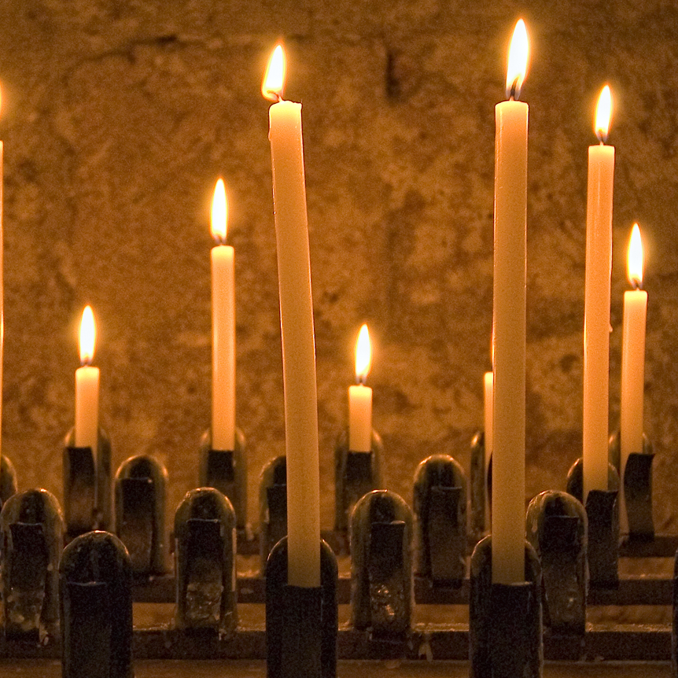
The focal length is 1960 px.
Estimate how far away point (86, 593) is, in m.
0.772
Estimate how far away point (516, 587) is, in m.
0.770
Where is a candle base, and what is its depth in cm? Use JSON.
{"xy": [96, 628], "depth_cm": 77.2}
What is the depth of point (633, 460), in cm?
99.2
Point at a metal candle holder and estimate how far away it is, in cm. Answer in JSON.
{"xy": [301, 634], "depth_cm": 77.1}
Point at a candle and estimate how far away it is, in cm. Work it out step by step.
Location: (510, 327)
Edges: (505, 582), (518, 21)
Size in the image = √((518 − 505)² + (582 − 21)²) = 561 px
Actual size ≈ 21.8 cm
Distance = focal length × actual size / size in the image = 1960 × 21.8 / 561 = 76.2 cm
